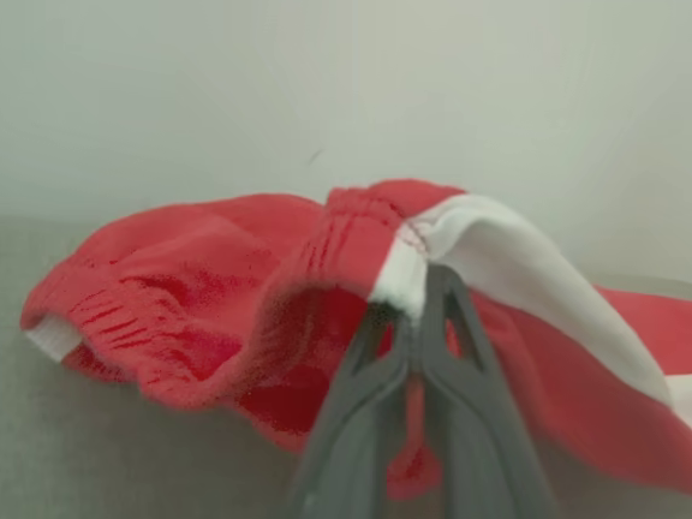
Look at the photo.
Can you tell if the spot at pixel 96,34 is closer to the camera than the spot at pixel 111,207?
Answer: yes
Between the spot at pixel 57,476 and the spot at pixel 514,148, which is nearer the lens?
Answer: the spot at pixel 57,476
Could you check if the spot at pixel 17,1 is closer to the camera than 8 inches?
Answer: no
Give the 3D distance separating the spot at pixel 96,34 and the spot at pixel 514,148.
Answer: 15 inches
If I'm looking through this camera, how far away is the spot at pixel 672,46?
Answer: 22 inches
What's the range from the camera to the spot at pixel 607,94?
Answer: 22 inches
distance the spot at pixel 607,94 and the spot at pixel 111,207
Answer: 18 inches
